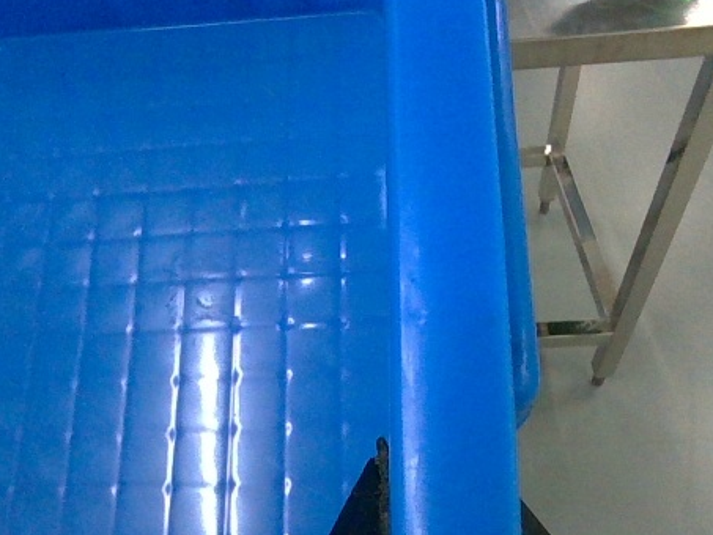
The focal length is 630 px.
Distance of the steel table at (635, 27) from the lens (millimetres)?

Around 770 mm.

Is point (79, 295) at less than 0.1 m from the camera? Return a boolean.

False

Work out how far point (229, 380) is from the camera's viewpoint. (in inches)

It's roughly 9.6 in from the lens.

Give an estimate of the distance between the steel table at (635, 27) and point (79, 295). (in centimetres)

Close to 73.5 cm.

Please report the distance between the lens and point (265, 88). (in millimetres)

About 291 mm from the camera.

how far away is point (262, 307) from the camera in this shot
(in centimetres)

Looks like 25.4 cm.

